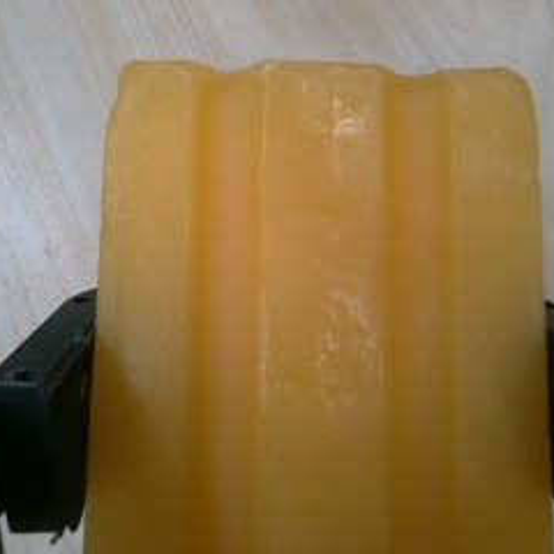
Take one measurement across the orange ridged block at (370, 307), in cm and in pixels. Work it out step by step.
True size ≈ 6.8 cm
Opposite edges: (98, 307), (543, 307)
Size in pixels = 543 - 98 = 445 px
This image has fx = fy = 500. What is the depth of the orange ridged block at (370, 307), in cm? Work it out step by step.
Distance from the camera = focal length * true size / size in pixels = 500 * 6.8 / 445 = 7.6 cm
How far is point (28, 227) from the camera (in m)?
0.143
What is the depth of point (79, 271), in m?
0.141
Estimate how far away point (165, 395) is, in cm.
7.4
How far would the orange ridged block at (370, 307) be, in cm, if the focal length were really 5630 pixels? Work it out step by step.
Distance from the camera = focal length * true size / size in pixels = 5630 * 6.8 / 445 = 86.0 cm
